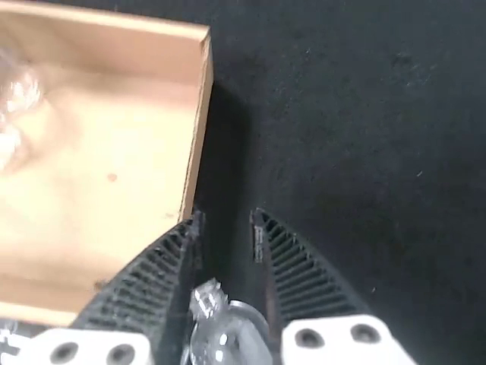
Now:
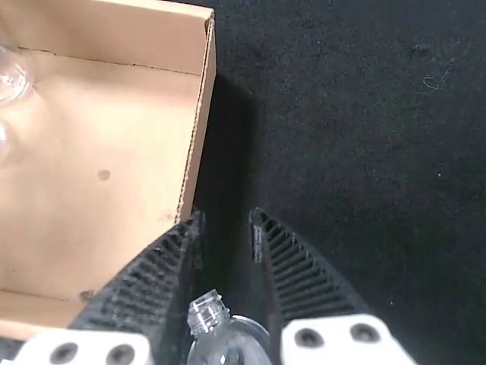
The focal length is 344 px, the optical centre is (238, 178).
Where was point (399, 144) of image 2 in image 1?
[382, 146]
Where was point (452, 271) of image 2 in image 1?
[431, 262]
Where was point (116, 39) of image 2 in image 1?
[121, 53]
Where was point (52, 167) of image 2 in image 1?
[63, 171]
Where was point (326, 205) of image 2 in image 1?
[316, 203]
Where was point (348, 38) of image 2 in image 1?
[336, 48]
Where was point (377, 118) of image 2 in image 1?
[362, 122]
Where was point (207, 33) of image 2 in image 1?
[204, 51]
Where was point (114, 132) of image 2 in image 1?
[119, 138]
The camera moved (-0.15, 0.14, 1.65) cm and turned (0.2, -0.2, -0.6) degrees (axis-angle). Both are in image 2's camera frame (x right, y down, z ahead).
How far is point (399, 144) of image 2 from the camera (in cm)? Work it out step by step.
Same point in image 1: (382, 146)
Lens distortion: small
Without the rotation = (382, 146) rotated by (-0.2, 0.2, 0.6) degrees = (384, 149)
Parallax in x = 384 - 399 = -15 px
Pixels from centre = 384 - 238 = 146 px
Depth = (focal length * move right - pixels from centre * move ahead) / parallax = (344 * (-0.15) - 146 * 1.65) / (-15) = (-51.6 - 240.9) / (-15) = -292.5 / (-15) = 19.5 cm
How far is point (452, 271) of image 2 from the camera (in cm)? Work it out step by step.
Same point in image 1: (431, 262)
Lens distortion: small
Without the rotation = (431, 262) rotated by (-0.2, 0.2, 0.6) degrees = (432, 265)
Parallax in x = 432 - 452 = -20 px
Pixels from centre = 432 - 238 = 194 px
Depth = (focal length * move right - pixels from centre * move ahead) / parallax = (344 * (-0.15) - 194 * 1.65) / (-20) = (-51.6 - 320.1) / (-20) = -371.7 / (-20) = 18.6 cm
